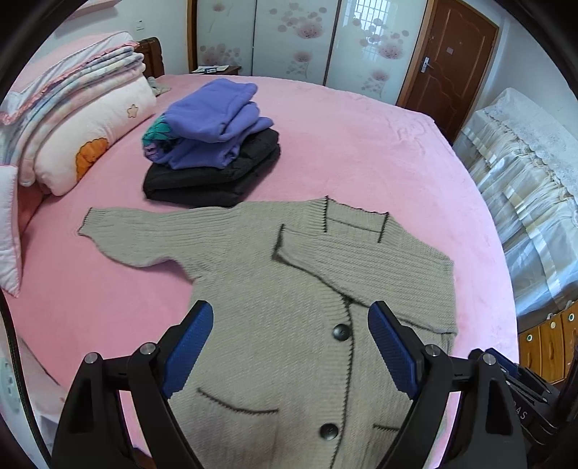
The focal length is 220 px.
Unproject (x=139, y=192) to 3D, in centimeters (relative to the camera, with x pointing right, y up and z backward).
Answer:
(-38.9, 13.7, -48.7)

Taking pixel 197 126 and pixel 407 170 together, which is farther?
pixel 407 170

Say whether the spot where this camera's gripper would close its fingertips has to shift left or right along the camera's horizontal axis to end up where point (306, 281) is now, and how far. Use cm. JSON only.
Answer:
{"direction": "right", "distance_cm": 3.4}

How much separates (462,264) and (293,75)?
6.618ft

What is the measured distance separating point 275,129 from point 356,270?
566mm

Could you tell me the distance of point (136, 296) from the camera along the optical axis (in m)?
0.34

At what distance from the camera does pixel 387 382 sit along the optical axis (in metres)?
0.29

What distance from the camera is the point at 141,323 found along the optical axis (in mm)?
313

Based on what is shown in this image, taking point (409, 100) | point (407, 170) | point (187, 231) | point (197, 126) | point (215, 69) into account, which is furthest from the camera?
point (409, 100)

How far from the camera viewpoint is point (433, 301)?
0.37m

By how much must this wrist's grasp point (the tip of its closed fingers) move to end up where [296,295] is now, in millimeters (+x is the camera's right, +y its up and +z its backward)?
(16, -51, -234)

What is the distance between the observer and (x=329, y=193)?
20.76 inches

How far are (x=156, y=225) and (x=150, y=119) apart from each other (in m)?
0.71

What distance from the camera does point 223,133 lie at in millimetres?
381

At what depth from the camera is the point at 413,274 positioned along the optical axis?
0.41 m

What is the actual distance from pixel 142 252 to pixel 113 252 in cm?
8.3

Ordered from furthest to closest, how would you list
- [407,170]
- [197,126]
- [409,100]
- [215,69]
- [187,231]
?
[409,100], [215,69], [407,170], [187,231], [197,126]

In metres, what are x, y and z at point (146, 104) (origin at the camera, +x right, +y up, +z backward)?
(-0.602, 0.601, -0.672)

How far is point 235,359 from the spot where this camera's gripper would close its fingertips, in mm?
233

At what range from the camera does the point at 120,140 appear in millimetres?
642

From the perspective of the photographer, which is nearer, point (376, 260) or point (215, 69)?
point (376, 260)

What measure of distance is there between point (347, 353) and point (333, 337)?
34 millimetres

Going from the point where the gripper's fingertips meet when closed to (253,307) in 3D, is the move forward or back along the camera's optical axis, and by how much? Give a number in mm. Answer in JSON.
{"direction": "forward", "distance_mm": 216}

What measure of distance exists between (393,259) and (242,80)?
1.34m

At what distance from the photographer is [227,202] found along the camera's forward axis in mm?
455

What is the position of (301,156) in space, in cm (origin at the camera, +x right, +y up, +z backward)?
(4.2, 25.8, -61.5)
